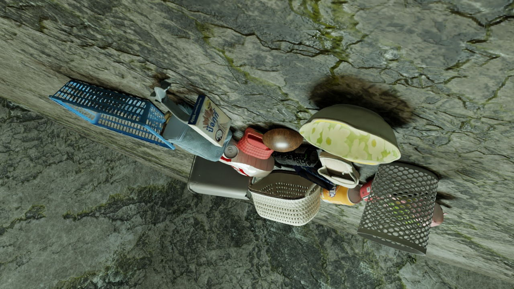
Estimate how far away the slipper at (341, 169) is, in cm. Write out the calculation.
Opposite edges: (319, 159), (359, 175)
True size across the view ≈ 12.2 cm
Size in the image = sqrt((359 - 319)^2 + (175 - 159)^2) = 43 px
Focal length ≈ 370 px
Distance from the camera = focal length * true size / size in the image = 370 * 12.2 / 43 = 105.0 cm
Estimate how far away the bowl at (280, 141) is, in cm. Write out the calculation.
Opposite edges: (262, 137), (302, 142)
True size across the view ≈ 10.4 cm
Size in the image = sqrt((302 - 262)^2 + (142 - 137)^2) = 40 px
Distance from the camera = focal length * true size / size in the image = 370 * 10.4 / 40 = 96.2 cm
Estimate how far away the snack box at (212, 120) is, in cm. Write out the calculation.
Opposite edges: (193, 107), (228, 133)
True size across the view ≈ 11.0 cm
Size in the image = sqrt((228 - 193)^2 + (133 - 107)^2) = 44 px
Distance from the camera = focal length * true size / size in the image = 370 * 11.0 / 44 = 92.5 cm
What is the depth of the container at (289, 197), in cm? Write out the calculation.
Opposite edges: (248, 190), (320, 190)
True size across the view ≈ 24.6 cm
Size in the image = 320 - 248 = 72 px
Distance from the camera = focal length * true size / size in the image = 370 * 24.6 / 72 = 126.4 cm
